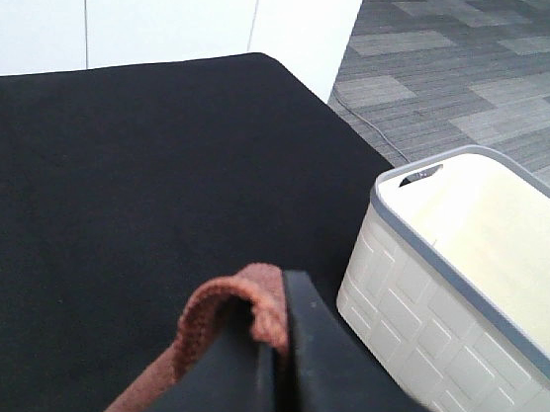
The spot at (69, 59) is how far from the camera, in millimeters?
~956 millimeters
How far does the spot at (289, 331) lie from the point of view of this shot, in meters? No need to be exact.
~0.09 meters
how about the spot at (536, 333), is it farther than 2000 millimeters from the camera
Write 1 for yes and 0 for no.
0
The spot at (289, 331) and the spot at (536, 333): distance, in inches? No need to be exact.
~28 inches
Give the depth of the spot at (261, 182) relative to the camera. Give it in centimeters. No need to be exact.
~83 centimeters
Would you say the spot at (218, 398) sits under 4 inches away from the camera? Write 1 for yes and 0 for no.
1
